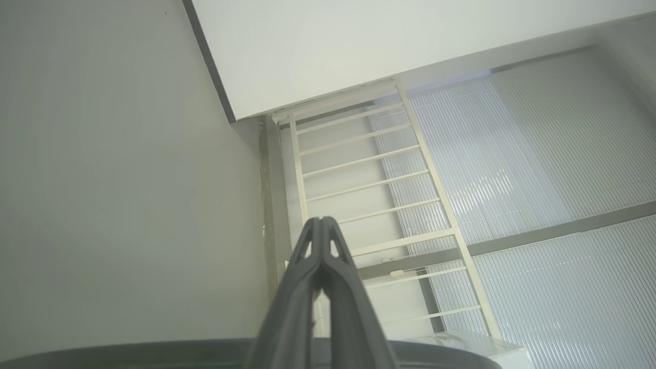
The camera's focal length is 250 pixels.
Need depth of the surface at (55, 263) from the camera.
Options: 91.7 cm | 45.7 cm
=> 45.7 cm
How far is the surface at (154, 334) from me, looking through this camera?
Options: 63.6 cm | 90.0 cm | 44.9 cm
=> 63.6 cm
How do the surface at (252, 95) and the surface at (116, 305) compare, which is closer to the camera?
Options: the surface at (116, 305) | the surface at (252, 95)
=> the surface at (116, 305)
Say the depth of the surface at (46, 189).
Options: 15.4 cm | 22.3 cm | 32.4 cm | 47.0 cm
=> 47.0 cm
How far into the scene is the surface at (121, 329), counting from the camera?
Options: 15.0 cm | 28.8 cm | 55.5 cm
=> 55.5 cm
